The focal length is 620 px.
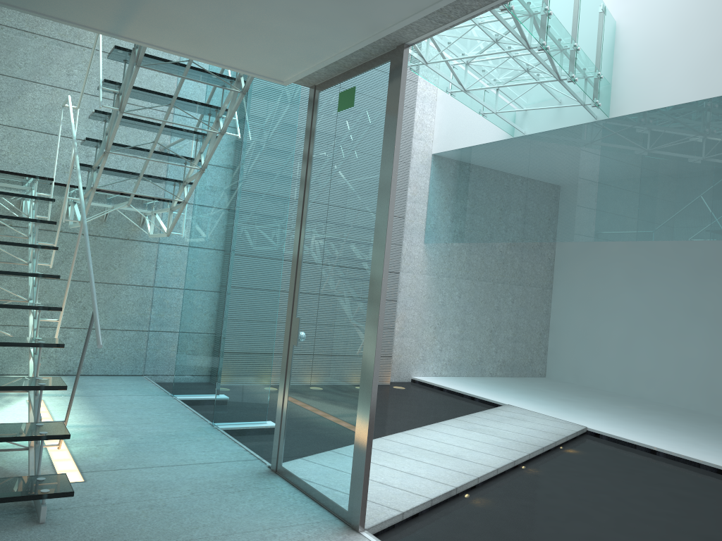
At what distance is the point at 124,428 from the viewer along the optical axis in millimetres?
3796

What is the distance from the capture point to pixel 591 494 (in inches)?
140

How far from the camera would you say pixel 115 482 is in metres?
2.86

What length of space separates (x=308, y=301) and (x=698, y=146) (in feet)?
11.1

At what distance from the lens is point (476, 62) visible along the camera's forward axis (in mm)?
5222

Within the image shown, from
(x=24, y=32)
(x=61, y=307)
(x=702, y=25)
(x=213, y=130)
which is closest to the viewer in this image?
(x=61, y=307)

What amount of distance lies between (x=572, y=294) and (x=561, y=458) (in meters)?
4.31

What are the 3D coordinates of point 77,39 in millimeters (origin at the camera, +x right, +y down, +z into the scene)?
(-2431, -1803, 5365)

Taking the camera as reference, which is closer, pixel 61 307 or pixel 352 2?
pixel 352 2

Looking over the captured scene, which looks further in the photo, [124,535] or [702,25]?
[702,25]

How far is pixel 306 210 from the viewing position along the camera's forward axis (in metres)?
3.27

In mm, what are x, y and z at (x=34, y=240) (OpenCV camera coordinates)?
(-2031, -52, 3884)

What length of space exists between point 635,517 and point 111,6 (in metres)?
3.45

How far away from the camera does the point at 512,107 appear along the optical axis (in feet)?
20.6

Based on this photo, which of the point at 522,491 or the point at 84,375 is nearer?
the point at 522,491

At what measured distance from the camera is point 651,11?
204 inches

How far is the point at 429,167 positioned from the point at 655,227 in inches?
120

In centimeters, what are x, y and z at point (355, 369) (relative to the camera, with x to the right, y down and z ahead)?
(-3, 52, 271)

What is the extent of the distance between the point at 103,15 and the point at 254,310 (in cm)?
180

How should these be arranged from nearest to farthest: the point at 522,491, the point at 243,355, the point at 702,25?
the point at 522,491, the point at 243,355, the point at 702,25

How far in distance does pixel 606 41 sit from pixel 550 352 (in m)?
4.58

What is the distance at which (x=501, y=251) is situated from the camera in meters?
8.09

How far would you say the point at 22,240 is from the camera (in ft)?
16.9
